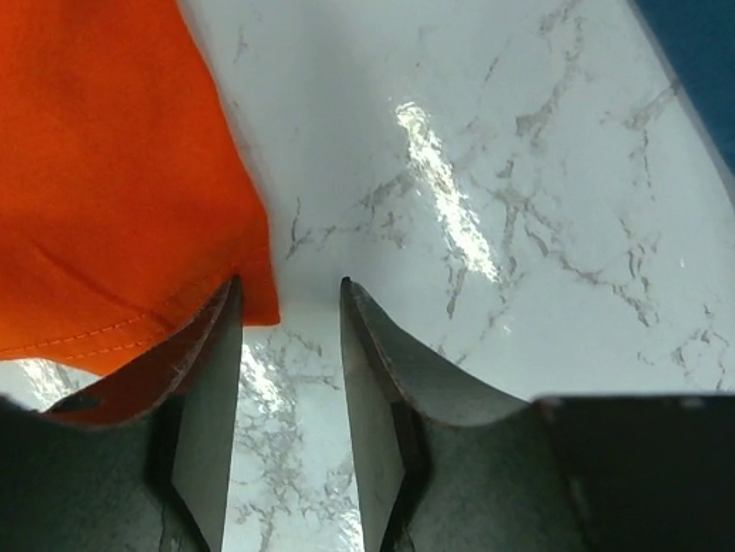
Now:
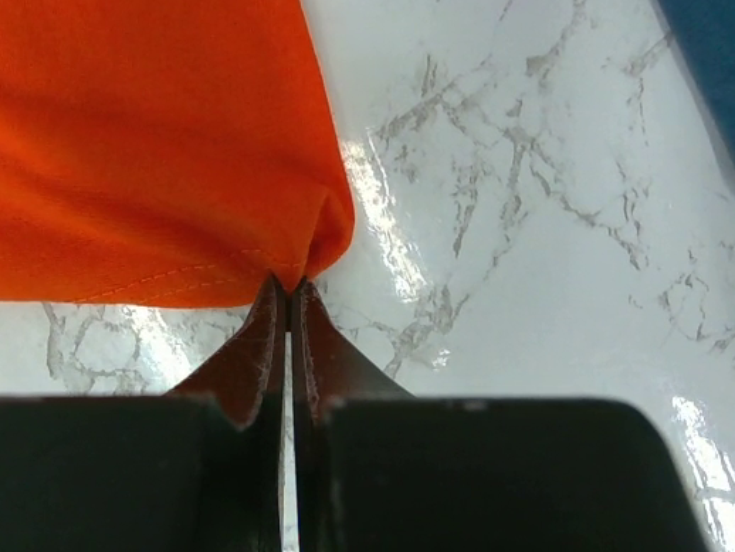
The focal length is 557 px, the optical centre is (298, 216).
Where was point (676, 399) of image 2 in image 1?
hidden
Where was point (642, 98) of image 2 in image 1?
[646, 151]
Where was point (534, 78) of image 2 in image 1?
[525, 138]
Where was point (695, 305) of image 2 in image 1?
[714, 361]
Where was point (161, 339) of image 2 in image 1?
hidden
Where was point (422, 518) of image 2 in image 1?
on the gripper
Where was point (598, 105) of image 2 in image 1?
[597, 162]
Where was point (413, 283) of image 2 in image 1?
hidden
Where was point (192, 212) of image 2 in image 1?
moved
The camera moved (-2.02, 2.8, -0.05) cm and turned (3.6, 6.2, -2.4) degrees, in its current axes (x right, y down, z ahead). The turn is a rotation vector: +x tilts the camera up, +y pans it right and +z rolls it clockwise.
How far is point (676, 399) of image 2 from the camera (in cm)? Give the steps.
Same point in image 1: hidden, so can't triangulate
Depth ≈ 16.4 cm
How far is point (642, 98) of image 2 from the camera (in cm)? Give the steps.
Same point in image 1: (646, 151)
Lens distortion: small
Corrected for the turn = (646, 151) rotated by (-3.6, -6.2, 2.4) degrees = (567, 201)
Parallax in y = 201 - 98 = 103 px
Pixels from centre = 201 - 216 = -15 px
Depth = (focal length · move down - pixels from centre · move ahead) / parallax = (557 · 2.8 - (-15) · (-0.05)) / 103 = (1559.6 - 0.75) / 103 = 1558.85 / 103 = 15.1 cm
